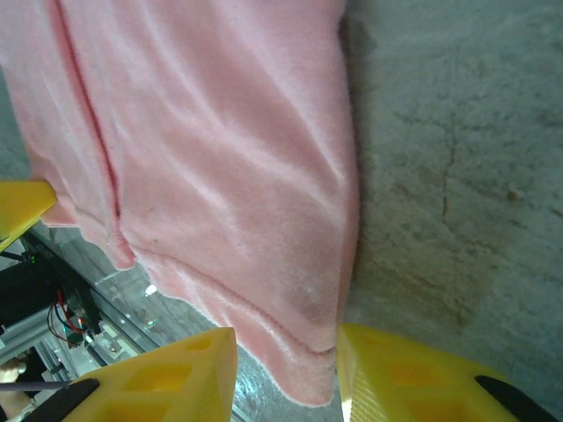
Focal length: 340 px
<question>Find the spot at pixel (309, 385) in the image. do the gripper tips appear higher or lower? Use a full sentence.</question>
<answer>The gripper tips are higher in the image.</answer>
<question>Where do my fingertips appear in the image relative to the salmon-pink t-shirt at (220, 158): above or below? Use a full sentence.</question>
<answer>The fingertips appear below the salmon-pink t-shirt at (220, 158) in the image.</answer>
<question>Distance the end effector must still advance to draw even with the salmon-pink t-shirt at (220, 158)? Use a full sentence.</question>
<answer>Along the tool axis, the salmon-pink t-shirt at (220, 158) sits beyond the tool tip by 29 millimeters.</answer>
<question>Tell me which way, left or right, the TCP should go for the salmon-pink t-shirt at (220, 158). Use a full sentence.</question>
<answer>In the photo, the salmon-pink t-shirt at (220, 158) is found to the left of the gripper.</answer>
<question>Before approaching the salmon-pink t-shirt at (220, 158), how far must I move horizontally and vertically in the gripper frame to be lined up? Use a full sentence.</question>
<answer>To center the salmon-pink t-shirt at (220, 158) on the tool axis, the gripper moves 19 millimeters to the left and 43 millimeters up.</answer>
